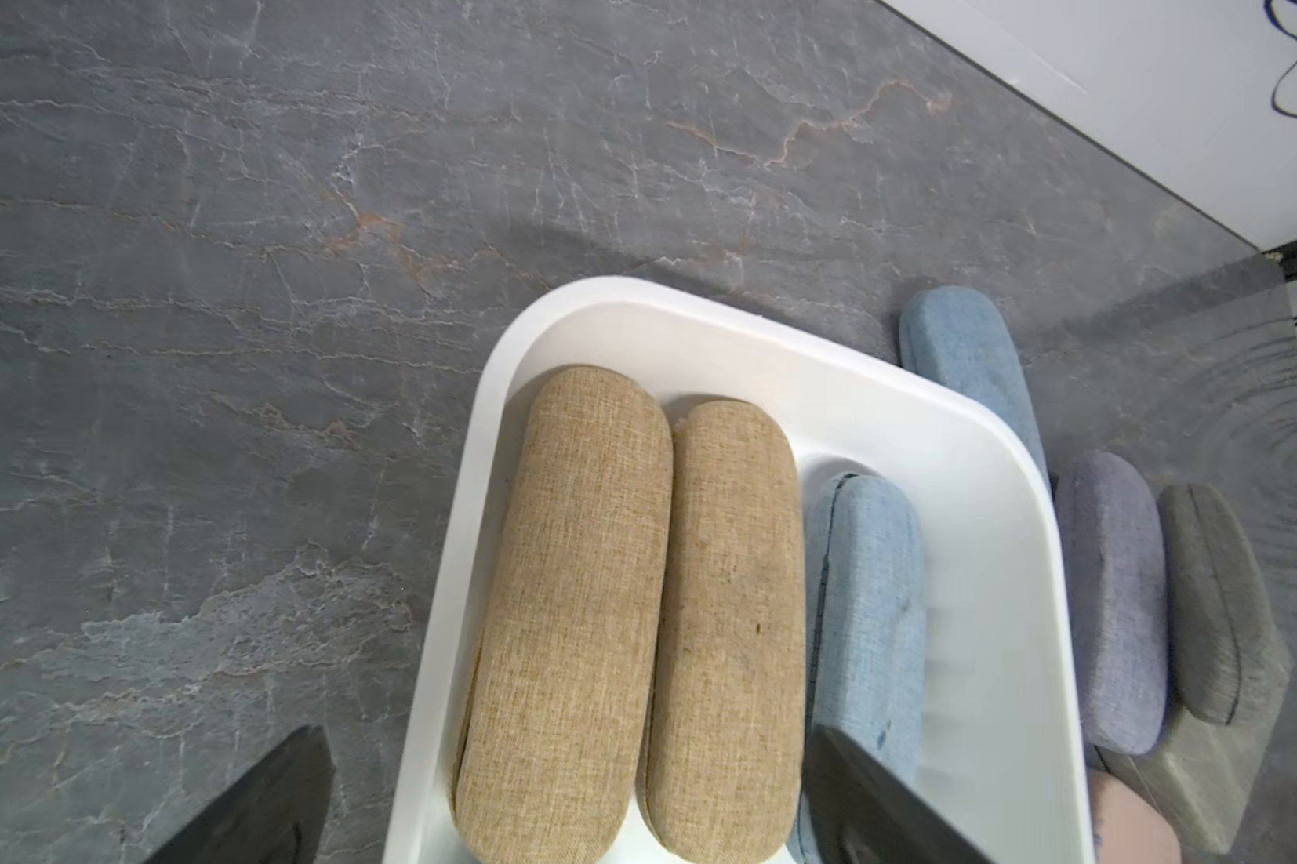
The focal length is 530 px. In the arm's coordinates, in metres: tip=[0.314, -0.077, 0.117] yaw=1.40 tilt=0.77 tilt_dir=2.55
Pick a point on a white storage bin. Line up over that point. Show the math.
White storage bin: at (1000, 777)
Spot straight below the gripper: (480, 670)
Offset right in the picture ≈ 0.214 m
Offset up in the picture ≈ -0.049 m
Picture right, in the arm's axes = (cos(yaw), sin(yaw)) = (cos(1.40), sin(1.40)) = (0.170, 0.985)
Picture up, in the arm's axes = (-sin(yaw), cos(yaw)) = (-0.985, 0.170)
Move = offset right · picture right + offset up · picture up = 0.214 · (0.170, 0.985) + (-0.049) · (-0.985, 0.170) = (0.085, 0.202) m
Goal = tip + move = (0.314, -0.077) + (0.085, 0.202) = (0.399, 0.125) m
Distance to move = √(0.085² + 0.202²) = 0.219 m
Lined up already (within 0.02 m)? 0.219 ≥ 0.02, so no
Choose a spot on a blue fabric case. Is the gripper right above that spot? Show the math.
Blue fabric case: at (865, 604)
Spot straight below the gripper: (480, 670)
Offset right in the picture ≈ 0.159 m
Offset up in the picture ≈ 0.016 m
Picture right, in the arm's axes = (cos(yaw), sin(yaw)) = (cos(1.40), sin(1.40)) = (0.170, 0.985)
Picture up, in the arm's axes = (-sin(yaw), cos(yaw)) = (-0.985, 0.170)
Move = offset right · picture right + offset up · picture up = 0.159 · (0.170, 0.985) + 0.016 · (-0.985, 0.170) = (0.011, 0.159) m
Goal = tip + move = (0.314, -0.077) + (0.011, 0.159) = (0.325, 0.082) m
Distance to move = √(0.011² + 0.159²) = 0.159 m
Lined up (within 0.02 m)? 0.159 ≥ 0.02, so no
